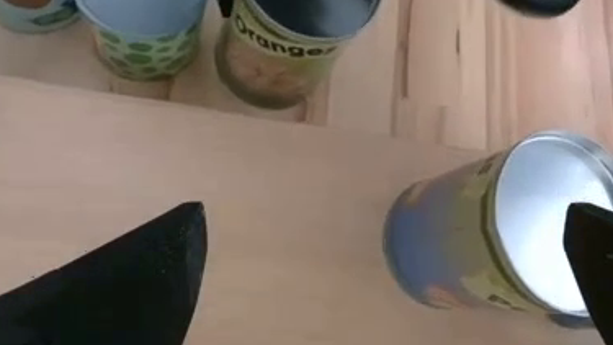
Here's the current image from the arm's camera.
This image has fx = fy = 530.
How much lateral travel brings the tool tip in line with the light-wood board at (152, 175) (inches)? Return JSON. Positive means left. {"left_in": 3.9}
how far do I still have to push forward to be even with the light-wood board at (152, 175)
Give it in inches. Return JSON. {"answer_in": 4.9}
